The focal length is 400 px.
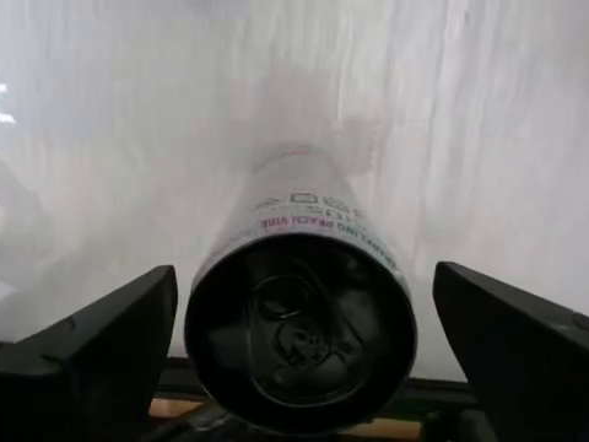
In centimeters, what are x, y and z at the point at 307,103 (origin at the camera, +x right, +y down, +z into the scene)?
(0.7, -6.7, 22.9)

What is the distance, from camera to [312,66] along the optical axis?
223mm

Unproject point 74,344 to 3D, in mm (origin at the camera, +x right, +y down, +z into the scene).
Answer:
(-35, 20, 61)

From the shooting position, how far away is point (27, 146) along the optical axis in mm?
236

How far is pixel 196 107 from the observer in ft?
0.753

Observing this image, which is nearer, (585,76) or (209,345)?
(209,345)

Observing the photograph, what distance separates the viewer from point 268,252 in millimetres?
91

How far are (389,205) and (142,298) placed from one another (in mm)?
188

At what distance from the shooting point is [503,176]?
0.785ft

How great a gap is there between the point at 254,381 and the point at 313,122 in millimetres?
166

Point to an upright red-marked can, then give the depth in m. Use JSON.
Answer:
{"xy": [298, 306], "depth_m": 0.095}

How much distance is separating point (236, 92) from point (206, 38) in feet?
0.109

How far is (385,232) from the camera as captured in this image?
25.0 centimetres

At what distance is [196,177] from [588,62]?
225mm

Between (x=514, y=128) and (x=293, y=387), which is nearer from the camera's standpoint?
(x=293, y=387)

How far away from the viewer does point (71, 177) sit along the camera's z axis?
242mm

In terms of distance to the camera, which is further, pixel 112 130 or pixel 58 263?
pixel 58 263

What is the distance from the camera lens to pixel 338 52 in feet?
0.724
